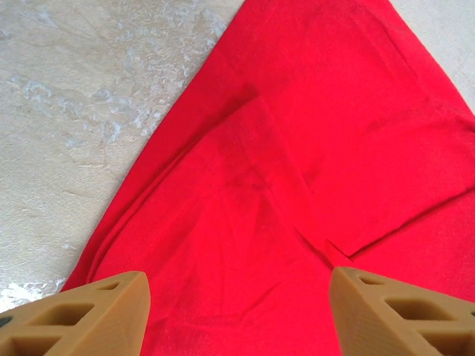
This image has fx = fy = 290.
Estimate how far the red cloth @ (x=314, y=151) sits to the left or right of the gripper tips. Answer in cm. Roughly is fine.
Right: 6 centimeters.
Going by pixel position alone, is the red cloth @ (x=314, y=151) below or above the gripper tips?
Above.
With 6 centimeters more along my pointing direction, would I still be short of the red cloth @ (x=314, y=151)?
Yes.
